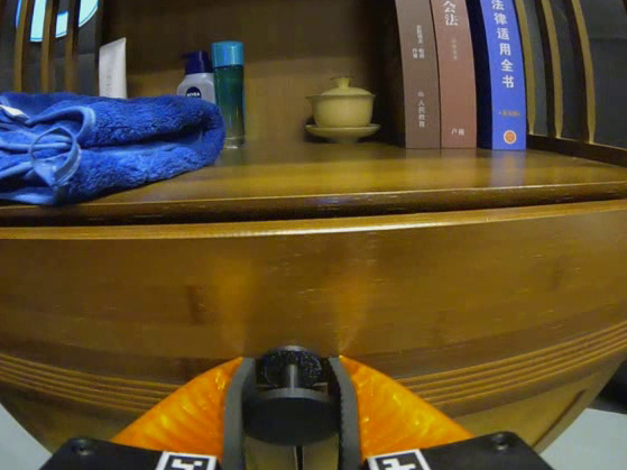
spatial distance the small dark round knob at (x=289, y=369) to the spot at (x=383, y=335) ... 3.8 cm
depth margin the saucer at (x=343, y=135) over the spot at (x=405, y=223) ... 26.0 cm
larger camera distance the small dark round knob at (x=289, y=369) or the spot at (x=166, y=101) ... the spot at (x=166, y=101)
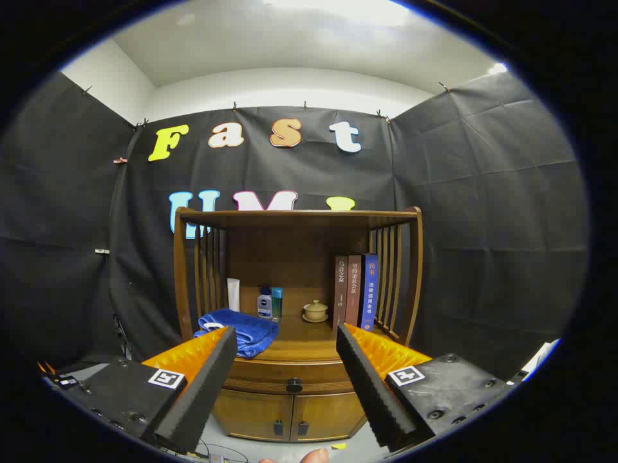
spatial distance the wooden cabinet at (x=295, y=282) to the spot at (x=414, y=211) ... 49.6 cm
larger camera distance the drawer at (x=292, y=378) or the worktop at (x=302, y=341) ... the worktop
